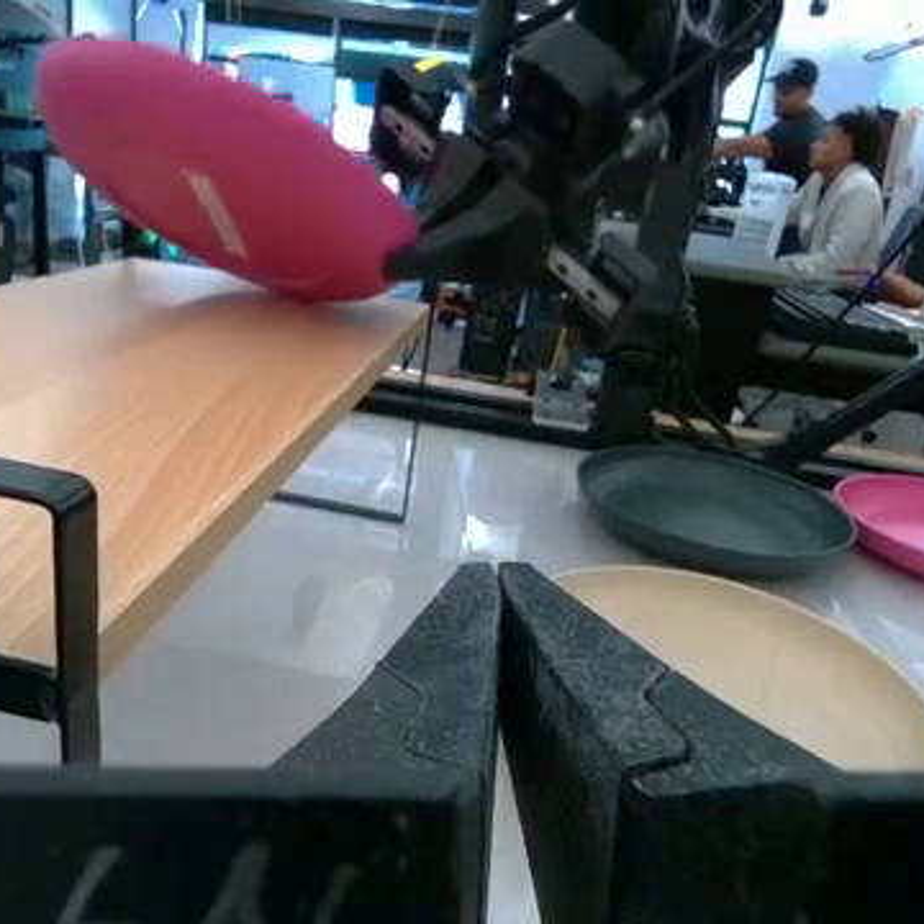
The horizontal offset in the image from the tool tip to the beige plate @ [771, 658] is 16.8 centimeters to the right.
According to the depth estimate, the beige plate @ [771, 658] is 42.5 centimeters from the camera.
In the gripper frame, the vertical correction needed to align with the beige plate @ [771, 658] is 18.1 centimeters down.
